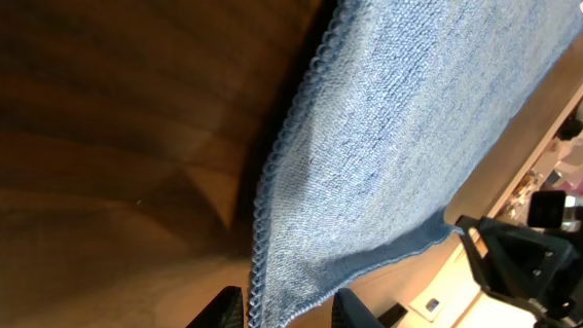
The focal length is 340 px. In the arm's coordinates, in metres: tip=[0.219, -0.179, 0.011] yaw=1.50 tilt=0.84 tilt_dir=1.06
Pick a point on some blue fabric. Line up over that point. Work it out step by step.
Blue fabric: at (428, 71)
Where the gripper would land: (264, 286)
Offset right in the picture ≈ 0.096 m
Offset up in the picture ≈ 0.032 m
Picture right, in the arm's axes = (cos(yaw), sin(yaw)) = (cos(1.50), sin(1.50)) = (0.071, 0.997)
Picture up, in the arm's axes = (-sin(yaw), cos(yaw)) = (-0.997, 0.071)
Move = offset right * picture right + offset up * picture up = 0.096 * (0.071, 0.997) + 0.032 * (-0.997, 0.071) = (-0.025, 0.098) m
Target = tip + move = (0.219, -0.179) + (-0.025, 0.098) = (0.194, -0.081) m
Length of the move = sqrt((-0.025)^2 + 0.098^2) = 0.101 m
Lined up before the move (within 0.02 m)? 0.101 >= 0.02, so no
